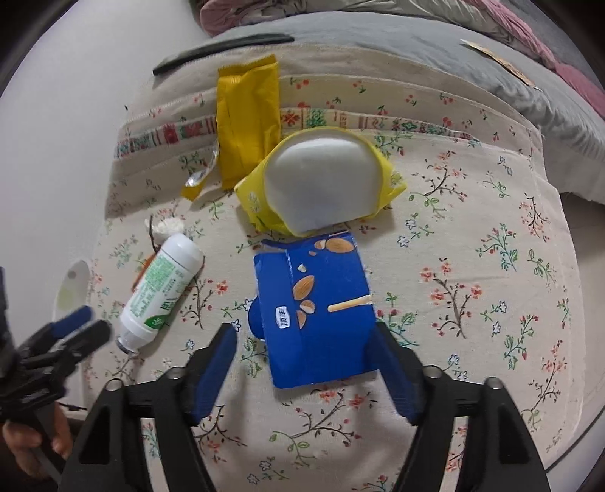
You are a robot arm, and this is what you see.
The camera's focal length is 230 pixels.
The estimated depth of the yellow paper cup near column 321, row 185 from the camera is 13.9 cm.
The estimated depth of the blue snack box near column 318, row 307 from the camera is 12.5 cm.
The estimated depth of the yellow packet near column 248, row 117 from the camera is 17.2 cm.
The estimated depth of the spot at pixel column 359, row 287 from the camera is 12.4 cm.
The estimated depth of the spot at pixel column 251, row 370 from the camera is 15.2 cm.
